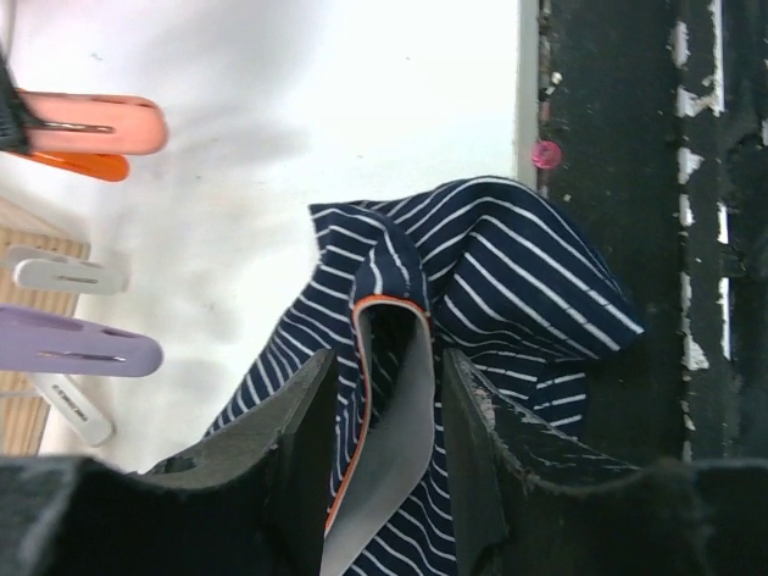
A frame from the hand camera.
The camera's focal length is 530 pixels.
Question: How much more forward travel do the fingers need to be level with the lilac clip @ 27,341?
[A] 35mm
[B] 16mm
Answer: [B]

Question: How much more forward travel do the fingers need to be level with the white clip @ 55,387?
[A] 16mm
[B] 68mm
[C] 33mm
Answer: [B]

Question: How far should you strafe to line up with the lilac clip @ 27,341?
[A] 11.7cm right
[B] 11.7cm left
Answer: [B]

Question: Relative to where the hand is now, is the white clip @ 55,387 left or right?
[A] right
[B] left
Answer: [B]

